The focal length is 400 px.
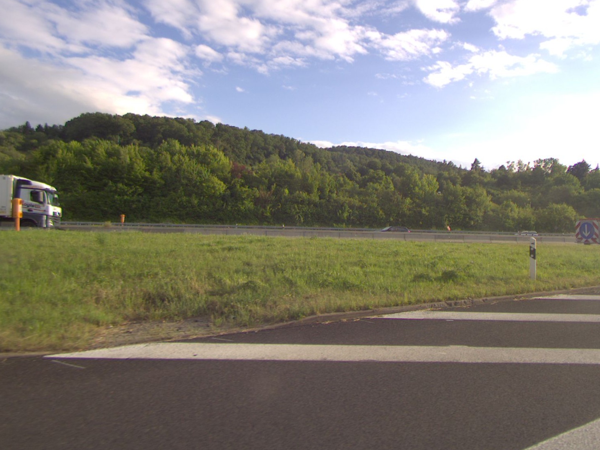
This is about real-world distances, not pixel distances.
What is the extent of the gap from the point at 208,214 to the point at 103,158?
61.2 feet

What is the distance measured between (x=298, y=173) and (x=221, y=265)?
67.6 meters

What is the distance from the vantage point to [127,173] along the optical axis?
2539 inches

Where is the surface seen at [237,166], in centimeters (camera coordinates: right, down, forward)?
(-1126, -1011, 7333)

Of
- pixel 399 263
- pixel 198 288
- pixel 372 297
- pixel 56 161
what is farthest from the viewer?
pixel 56 161

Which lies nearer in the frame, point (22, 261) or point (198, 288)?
point (198, 288)

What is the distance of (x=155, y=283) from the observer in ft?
24.9

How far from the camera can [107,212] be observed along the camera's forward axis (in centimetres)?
6292

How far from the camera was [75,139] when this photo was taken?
7051cm

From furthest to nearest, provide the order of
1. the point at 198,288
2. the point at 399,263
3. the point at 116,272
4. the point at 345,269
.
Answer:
the point at 399,263 > the point at 345,269 > the point at 116,272 > the point at 198,288

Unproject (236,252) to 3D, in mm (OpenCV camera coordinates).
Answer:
(-1605, 675, 10349)

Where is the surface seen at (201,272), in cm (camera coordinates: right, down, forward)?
(-205, 94, 850)

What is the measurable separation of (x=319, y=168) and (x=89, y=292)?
72.8 meters

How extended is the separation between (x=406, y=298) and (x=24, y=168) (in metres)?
72.6

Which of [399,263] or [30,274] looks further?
[399,263]

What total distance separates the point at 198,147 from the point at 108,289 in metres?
70.1

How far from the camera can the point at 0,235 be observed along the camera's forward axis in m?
10.9

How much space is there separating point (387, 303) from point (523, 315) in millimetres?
2107

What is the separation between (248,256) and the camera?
985 centimetres

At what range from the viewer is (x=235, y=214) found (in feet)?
223

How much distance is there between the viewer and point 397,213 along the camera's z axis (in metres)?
76.8

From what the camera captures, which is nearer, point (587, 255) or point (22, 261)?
point (22, 261)

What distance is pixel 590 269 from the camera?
35.6ft
